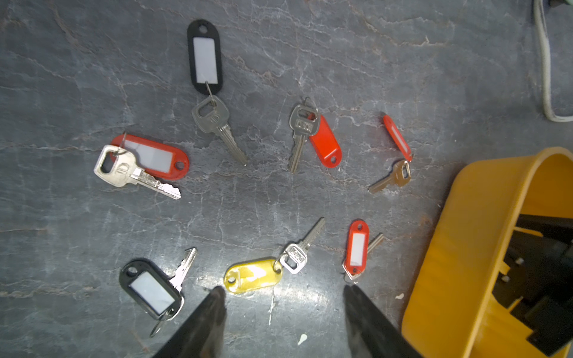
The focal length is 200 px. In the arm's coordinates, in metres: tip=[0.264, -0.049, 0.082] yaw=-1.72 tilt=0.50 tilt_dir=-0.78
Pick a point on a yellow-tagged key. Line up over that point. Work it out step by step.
Yellow-tagged key: pixel (252, 275)
Where the gripper would land: (256, 238)
Offset right in the image ≈ -0.003 m
Offset up in the image ≈ -0.029 m
Image right, in the arm's axes = (cos(yaw), sin(yaw)) = (cos(-1.72), sin(-1.72)) = (-0.149, -0.989)
Image up, in the arm's axes = (-sin(yaw), cos(yaw)) = (0.989, -0.149)
Move = offset right × image right + offset up × image up = -0.003 × (-0.149, -0.989) + (-0.029) × (0.989, -0.149) = (-0.028, 0.007) m
Target = tip + move = (0.264, -0.049) + (-0.028, 0.007) = (0.236, -0.042) m
Distance to move = √((-0.028)² + 0.007²) = 0.029 m
Already lined up (within 0.02 m)? 0.029 ≥ 0.02, so no
